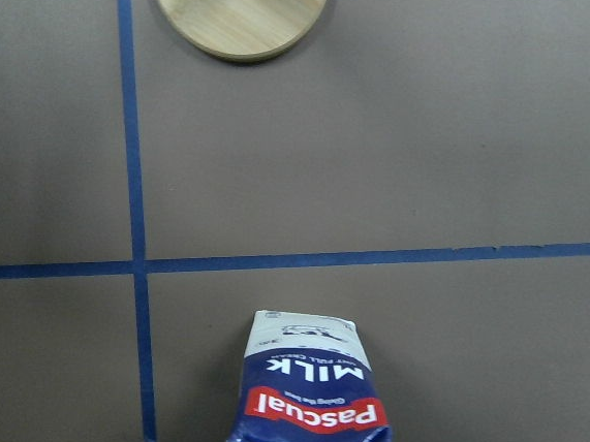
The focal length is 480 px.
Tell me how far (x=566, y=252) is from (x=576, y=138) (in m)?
0.09

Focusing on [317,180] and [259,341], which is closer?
[259,341]

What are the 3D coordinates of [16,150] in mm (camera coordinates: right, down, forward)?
(-199, -50, 347)

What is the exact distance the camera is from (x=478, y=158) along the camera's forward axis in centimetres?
35.1

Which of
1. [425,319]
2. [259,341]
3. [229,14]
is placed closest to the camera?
[259,341]

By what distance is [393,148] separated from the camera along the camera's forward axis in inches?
13.78

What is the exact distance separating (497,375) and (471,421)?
4.0 cm

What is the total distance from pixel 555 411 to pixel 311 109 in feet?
0.96

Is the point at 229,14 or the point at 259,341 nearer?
the point at 259,341

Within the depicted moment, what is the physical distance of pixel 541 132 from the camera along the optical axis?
1.148 feet

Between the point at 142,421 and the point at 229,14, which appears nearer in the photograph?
the point at 229,14

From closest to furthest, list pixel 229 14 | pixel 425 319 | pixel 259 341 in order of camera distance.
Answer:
pixel 259 341
pixel 229 14
pixel 425 319

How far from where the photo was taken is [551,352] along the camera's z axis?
1.176 feet

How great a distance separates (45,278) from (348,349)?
0.755ft

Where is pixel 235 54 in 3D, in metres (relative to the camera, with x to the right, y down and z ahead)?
(-0.042, -0.117, 0.337)

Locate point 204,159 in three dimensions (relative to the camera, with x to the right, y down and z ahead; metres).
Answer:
(-0.066, -0.044, 0.349)

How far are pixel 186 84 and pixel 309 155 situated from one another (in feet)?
0.33

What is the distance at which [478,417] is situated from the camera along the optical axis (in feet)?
1.18

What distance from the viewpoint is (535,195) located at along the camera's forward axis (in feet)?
1.16

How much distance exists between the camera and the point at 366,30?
1.134 ft

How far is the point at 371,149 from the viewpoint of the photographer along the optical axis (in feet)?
1.15

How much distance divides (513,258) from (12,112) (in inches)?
14.89

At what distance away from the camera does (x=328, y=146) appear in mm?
350
